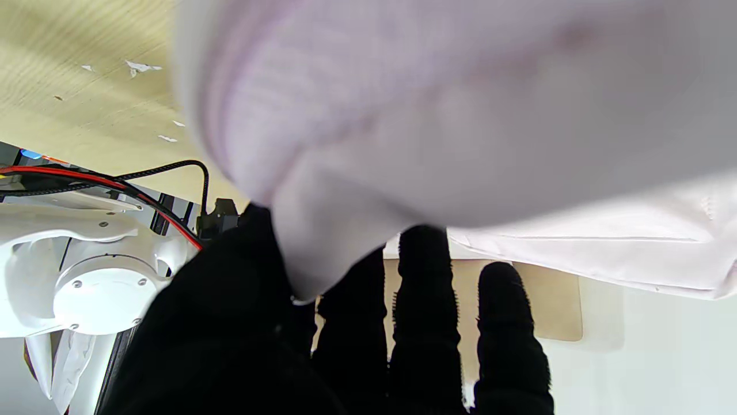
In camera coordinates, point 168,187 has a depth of 81.4 centimeters.
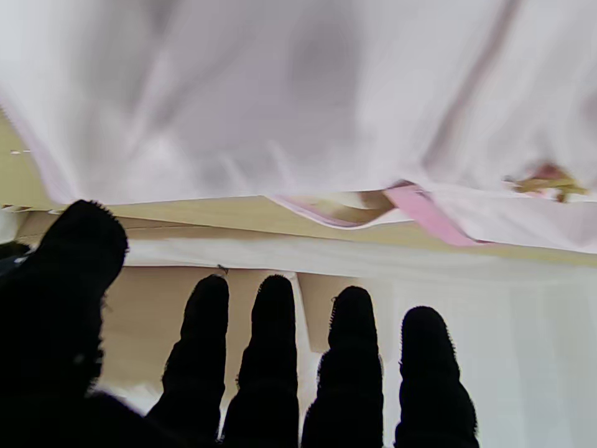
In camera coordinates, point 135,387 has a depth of 48.6 centimeters.
